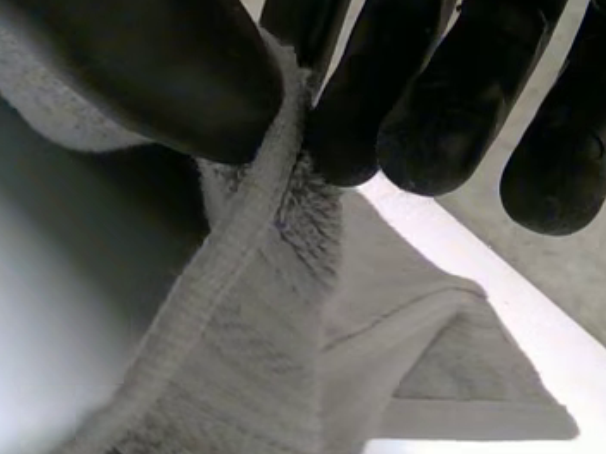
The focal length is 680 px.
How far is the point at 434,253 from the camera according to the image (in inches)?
22.14

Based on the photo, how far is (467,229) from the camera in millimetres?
647

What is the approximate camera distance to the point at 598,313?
1.979 feet

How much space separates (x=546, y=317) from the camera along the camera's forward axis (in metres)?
0.578

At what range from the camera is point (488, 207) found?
2.121 feet

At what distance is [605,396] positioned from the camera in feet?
1.691

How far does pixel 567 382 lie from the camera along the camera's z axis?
50.0 centimetres

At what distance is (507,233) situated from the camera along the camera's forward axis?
0.639 m

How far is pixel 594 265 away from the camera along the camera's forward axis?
1.973 ft
